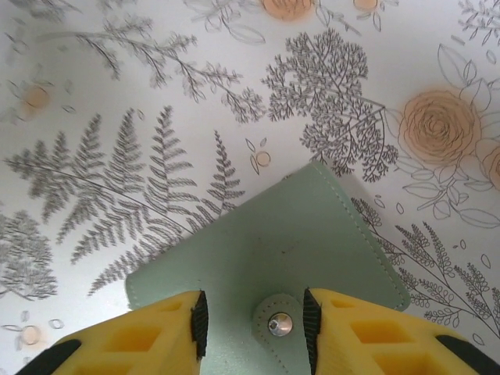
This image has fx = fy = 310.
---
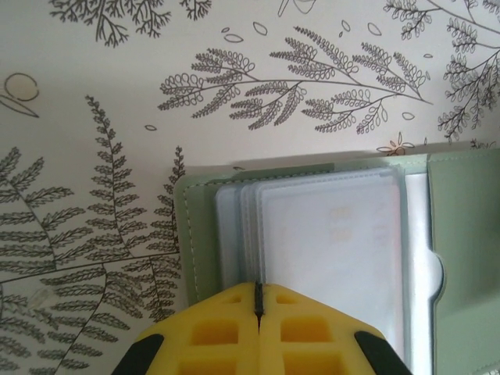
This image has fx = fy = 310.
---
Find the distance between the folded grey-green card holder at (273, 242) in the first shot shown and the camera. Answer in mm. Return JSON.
{"value_mm": 130}
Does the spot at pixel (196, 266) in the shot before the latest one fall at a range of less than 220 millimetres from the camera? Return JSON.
{"value": true}
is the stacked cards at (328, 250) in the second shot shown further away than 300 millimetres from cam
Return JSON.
{"value": false}
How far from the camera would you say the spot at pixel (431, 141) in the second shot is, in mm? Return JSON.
{"value_mm": 131}
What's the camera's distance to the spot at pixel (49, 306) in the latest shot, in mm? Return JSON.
{"value_mm": 85}
